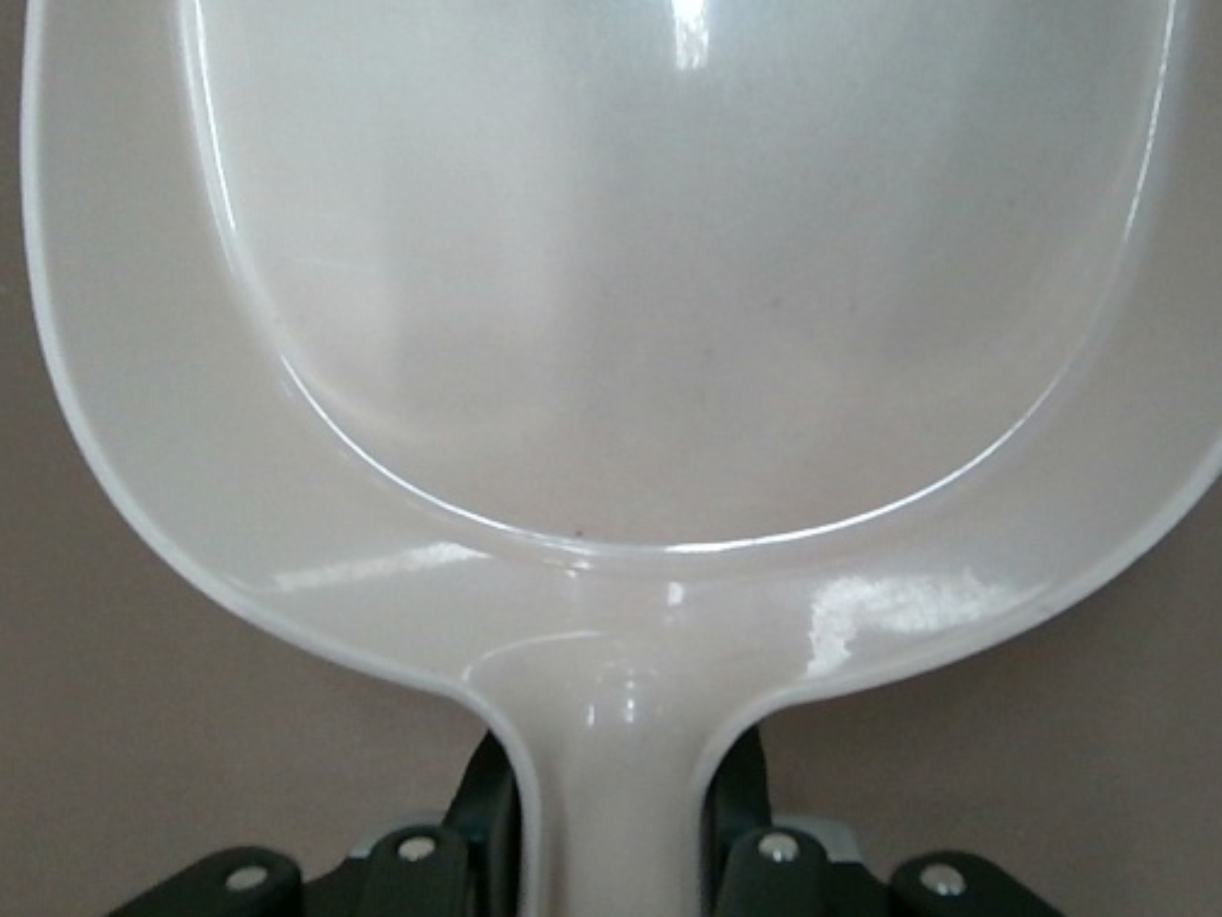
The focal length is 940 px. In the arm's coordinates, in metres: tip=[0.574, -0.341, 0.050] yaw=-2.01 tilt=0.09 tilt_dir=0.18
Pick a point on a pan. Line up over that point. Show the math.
Pan: at (672, 275)
Where the gripper would land: (620, 812)
Gap right in the picture ≈ 0.009 m
Gap up in the picture ≈ 0.098 m
Picture right, in the arm's axes = (cos(yaw), sin(yaw)) = (cos(-2.01), sin(-2.01)) = (-0.425, -0.905)
Picture up, in the arm's axes = (-sin(yaw), cos(yaw)) = (0.905, -0.425)
Move = gap right × picture right + gap up × picture up = 0.009 × (-0.425, -0.905) + 0.098 × (0.905, -0.425) = (0.085, -0.050) m
New position = tip + move = (0.574, -0.341) + (0.085, -0.050) = (0.659, -0.391) m
Distance to move = √(0.085² + (-0.050)²) = 0.099 m
Lined up already (within 0.02 m)? 0.099 ≥ 0.02, so no
